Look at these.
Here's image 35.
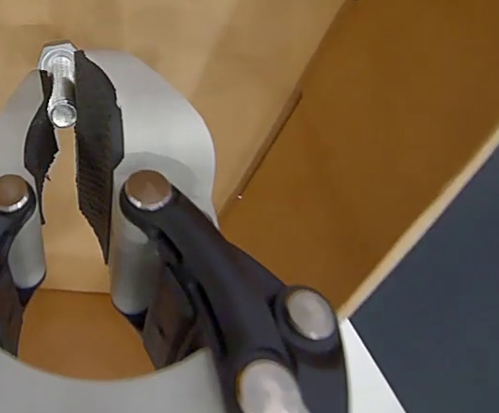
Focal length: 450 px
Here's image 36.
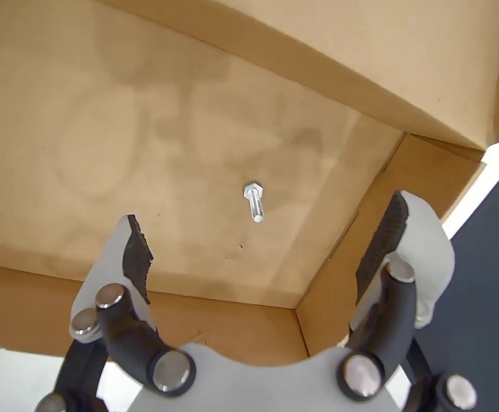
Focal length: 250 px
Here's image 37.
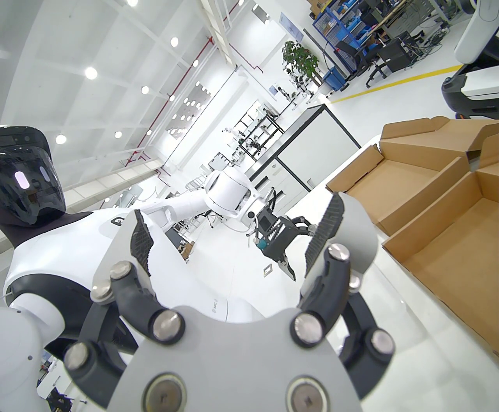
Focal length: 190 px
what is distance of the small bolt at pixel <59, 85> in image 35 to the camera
It's 0.11 metres away.
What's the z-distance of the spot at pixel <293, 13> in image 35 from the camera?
Looks like 0.16 metres.
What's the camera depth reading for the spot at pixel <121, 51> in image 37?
Maybe 3.47 metres.
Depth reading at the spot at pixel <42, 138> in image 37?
That's 0.41 metres.
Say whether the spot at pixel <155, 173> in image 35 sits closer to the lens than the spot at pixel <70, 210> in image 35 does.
Yes
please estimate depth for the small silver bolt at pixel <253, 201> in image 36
I'd say 0.17 metres.
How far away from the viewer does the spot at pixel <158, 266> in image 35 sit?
0.09 metres.
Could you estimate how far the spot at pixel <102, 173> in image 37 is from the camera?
It's roughly 5.48 metres from the lens.
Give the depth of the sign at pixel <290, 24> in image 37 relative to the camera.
Roughly 3.96 metres from the viewpoint.
